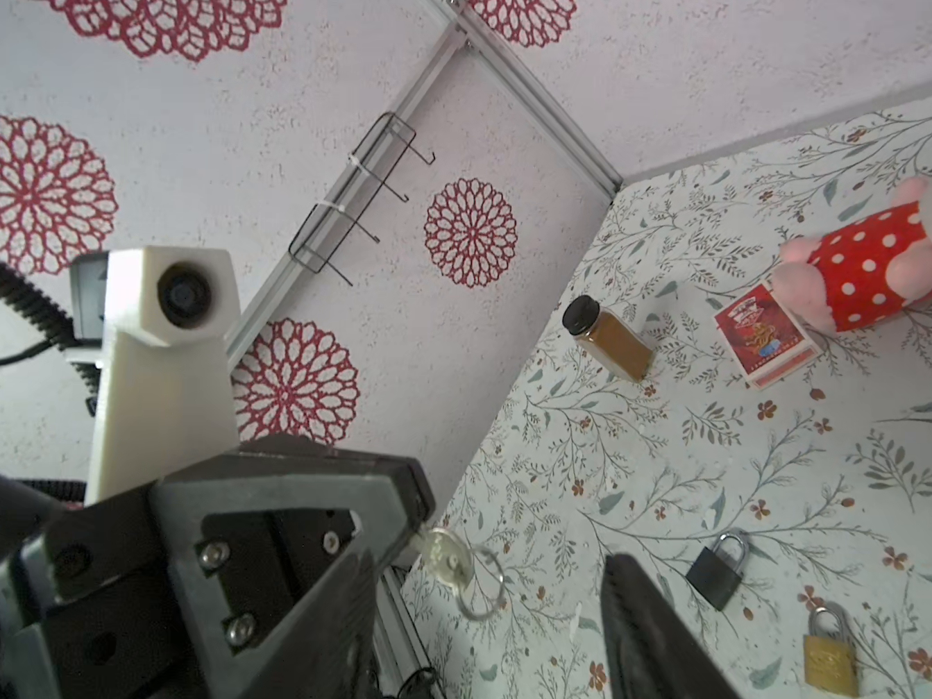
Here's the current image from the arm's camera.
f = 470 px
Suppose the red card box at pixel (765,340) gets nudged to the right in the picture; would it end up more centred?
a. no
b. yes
a
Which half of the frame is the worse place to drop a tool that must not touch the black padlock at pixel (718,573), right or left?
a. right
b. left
a
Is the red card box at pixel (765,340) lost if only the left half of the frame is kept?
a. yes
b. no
a
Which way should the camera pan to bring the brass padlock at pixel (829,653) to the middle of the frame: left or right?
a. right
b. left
a
